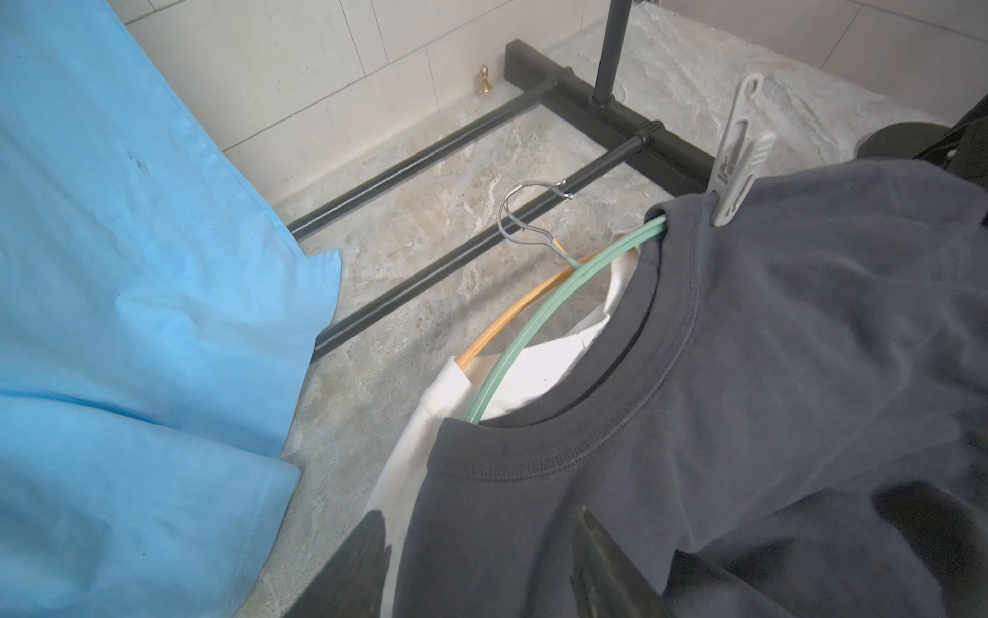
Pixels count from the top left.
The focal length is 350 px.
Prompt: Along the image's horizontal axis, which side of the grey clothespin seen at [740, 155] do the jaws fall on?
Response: left

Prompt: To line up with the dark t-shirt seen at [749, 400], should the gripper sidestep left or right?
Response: right

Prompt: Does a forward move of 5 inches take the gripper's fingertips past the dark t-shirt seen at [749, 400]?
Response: yep

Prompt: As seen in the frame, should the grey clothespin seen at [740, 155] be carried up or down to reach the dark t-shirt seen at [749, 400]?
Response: down

